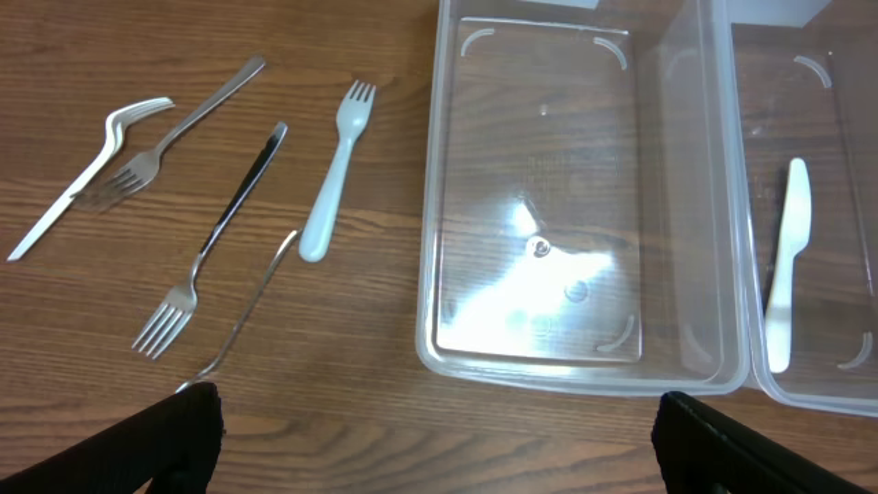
As the camera sees it, on which side, right or left, is the pale utensil @ (x=135, y=111) free to be touched without a sideways swipe also catching the white plastic utensil @ (x=797, y=203)? Answer: left
In a horizontally flipped copy of this photo, which side of the pale utensil @ (x=135, y=111) would the white plastic utensil @ (x=797, y=203) be on: left or right? Answer: left
